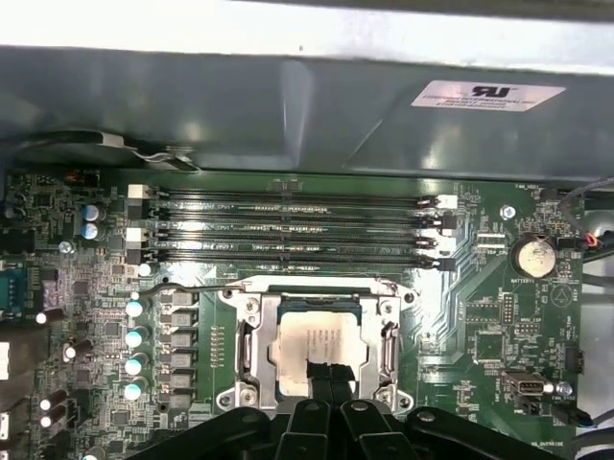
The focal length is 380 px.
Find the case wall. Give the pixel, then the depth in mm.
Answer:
[289,106], 106 mm

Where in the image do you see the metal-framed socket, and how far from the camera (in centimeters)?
[251,350], 19.3 centimeters

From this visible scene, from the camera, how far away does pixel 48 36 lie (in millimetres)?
47

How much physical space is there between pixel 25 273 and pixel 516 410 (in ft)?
0.889

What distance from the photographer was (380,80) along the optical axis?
8.3 cm

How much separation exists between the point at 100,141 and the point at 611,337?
289 millimetres

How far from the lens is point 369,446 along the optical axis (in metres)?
0.091

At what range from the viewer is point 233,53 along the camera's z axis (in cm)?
4.9

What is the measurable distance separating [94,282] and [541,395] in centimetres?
24.6

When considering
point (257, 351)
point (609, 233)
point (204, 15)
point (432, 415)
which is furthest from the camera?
point (609, 233)

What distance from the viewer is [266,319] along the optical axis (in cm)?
19.1

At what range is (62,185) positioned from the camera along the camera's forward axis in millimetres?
194

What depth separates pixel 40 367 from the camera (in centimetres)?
19.4

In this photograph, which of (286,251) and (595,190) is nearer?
(286,251)

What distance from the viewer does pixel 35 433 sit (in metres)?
0.193

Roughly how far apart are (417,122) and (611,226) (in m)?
0.186

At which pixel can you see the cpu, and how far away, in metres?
(317, 339), 0.192 metres

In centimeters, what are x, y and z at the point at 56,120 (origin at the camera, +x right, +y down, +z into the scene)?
(-8.5, -3.9, 12.8)

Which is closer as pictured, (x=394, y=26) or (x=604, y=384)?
(x=394, y=26)

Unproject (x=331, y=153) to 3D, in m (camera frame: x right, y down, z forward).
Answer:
(0.011, -0.034, 0.157)
